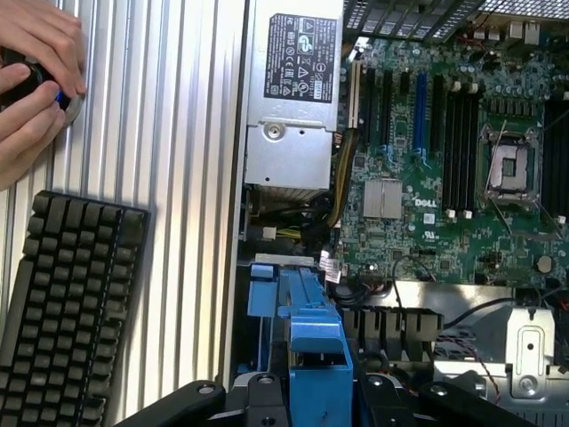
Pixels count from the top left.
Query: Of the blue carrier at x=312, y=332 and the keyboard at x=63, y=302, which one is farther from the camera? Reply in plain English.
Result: It would be the keyboard.
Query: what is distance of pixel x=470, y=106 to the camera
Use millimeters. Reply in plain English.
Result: 411 mm.
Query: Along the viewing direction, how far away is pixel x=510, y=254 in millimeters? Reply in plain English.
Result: 412 mm from the camera.
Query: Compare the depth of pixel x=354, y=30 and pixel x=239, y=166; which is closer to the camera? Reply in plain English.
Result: Pixel x=239, y=166 is the nearer one.
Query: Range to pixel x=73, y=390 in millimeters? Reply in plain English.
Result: Its depth is about 364 mm.
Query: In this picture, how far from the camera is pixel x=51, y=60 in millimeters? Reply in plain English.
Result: Roughly 351 mm from the viewpoint.
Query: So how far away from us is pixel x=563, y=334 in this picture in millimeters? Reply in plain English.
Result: 412 mm from the camera.
